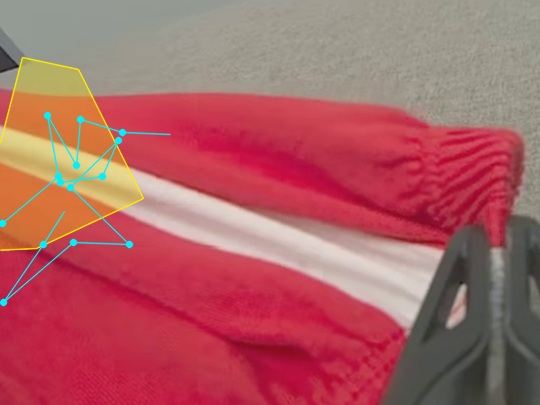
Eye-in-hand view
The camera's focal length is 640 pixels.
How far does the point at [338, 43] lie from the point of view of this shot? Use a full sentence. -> The point at [338, 43] is at a depth of 10.8 inches.
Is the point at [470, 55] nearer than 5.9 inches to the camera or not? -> no
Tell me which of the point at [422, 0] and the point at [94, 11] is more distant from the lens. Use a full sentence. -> Checking the point at [422, 0] against the point at [94, 11], the farther from the camera turns out to be the point at [94, 11].
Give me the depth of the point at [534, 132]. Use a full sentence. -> The point at [534, 132] has a depth from the camera of 6.8 inches.
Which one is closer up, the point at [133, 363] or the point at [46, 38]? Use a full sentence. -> In the comparison between the point at [133, 363] and the point at [46, 38], the closer to the camera is the point at [133, 363].
